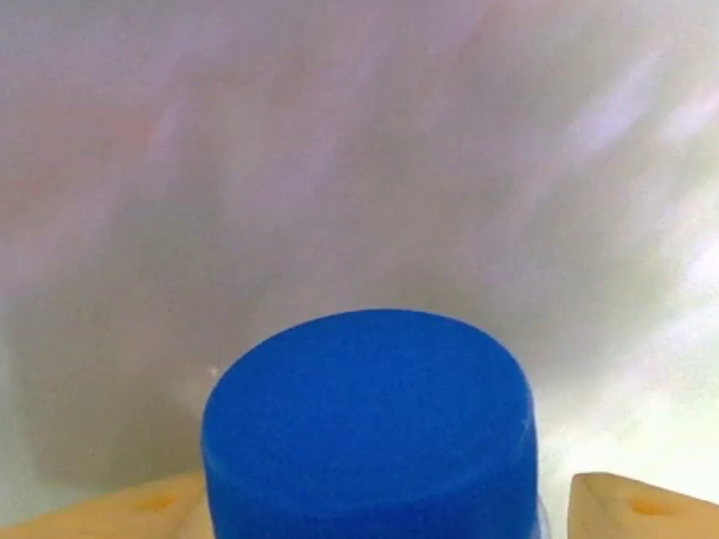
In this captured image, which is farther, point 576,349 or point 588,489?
point 576,349

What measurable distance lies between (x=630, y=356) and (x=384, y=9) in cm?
7.1

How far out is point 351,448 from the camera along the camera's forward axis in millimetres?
71

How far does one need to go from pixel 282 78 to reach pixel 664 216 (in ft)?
0.205

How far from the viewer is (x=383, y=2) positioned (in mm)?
77

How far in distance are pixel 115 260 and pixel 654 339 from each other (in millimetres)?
86

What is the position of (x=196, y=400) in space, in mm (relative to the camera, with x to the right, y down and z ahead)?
(-22, 18, 91)

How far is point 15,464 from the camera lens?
88mm

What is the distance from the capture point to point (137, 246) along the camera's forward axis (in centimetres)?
8.1

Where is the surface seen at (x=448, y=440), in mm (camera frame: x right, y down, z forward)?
(10, 18, 71)

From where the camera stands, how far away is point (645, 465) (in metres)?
0.122

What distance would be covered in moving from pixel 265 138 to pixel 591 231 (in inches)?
1.99

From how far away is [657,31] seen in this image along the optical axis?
8.8 cm

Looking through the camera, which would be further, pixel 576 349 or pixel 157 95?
pixel 576 349

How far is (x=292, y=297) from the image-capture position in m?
0.089

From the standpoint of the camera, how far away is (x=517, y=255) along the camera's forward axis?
9.6 cm

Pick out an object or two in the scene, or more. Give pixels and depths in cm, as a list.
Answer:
- blue-capped bottle (371, 469): 6.8 cm
